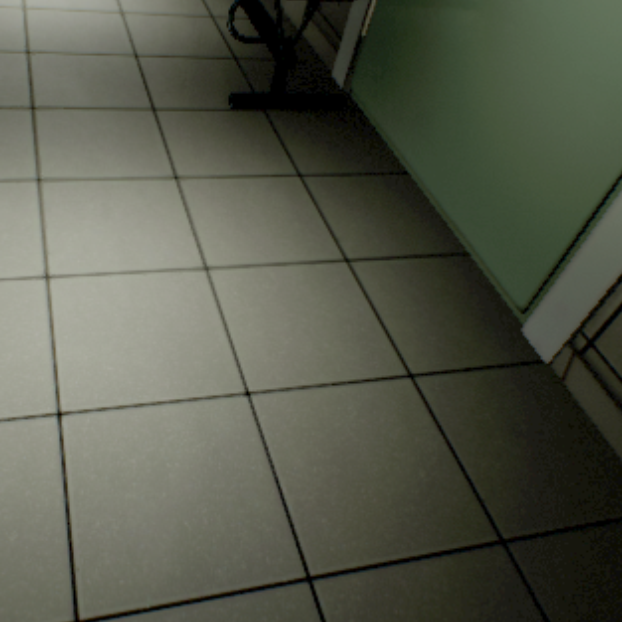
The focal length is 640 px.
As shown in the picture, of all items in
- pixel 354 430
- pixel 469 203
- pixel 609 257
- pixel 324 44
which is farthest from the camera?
pixel 324 44

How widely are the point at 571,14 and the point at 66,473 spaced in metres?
1.85

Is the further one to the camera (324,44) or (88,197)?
(324,44)

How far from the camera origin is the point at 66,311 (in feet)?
5.74

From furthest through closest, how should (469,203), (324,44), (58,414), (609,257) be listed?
(324,44) > (469,203) > (609,257) > (58,414)

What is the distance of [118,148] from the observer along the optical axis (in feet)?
7.79

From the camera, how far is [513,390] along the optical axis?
6.56 feet

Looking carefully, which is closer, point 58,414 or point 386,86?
point 58,414

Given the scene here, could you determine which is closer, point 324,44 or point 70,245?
point 70,245

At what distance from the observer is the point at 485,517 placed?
65.5 inches

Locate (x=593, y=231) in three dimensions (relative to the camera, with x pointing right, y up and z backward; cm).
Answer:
(76, 22, -192)

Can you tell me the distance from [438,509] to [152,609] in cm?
73

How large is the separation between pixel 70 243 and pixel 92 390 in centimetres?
59

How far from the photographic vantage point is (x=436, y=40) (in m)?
2.49

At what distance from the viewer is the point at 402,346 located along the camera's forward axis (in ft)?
6.59

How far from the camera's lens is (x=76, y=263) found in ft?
6.20

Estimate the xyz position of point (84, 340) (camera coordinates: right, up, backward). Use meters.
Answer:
(-0.64, -0.08, -1.69)

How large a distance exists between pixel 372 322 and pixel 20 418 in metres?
1.09

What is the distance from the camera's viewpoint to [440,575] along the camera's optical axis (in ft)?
4.99

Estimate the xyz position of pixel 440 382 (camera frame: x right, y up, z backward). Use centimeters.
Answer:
(36, -21, -194)

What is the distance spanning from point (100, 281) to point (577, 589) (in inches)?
57.7

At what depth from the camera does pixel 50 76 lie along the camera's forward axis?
8.61ft

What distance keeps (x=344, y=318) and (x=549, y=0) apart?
1.11 meters
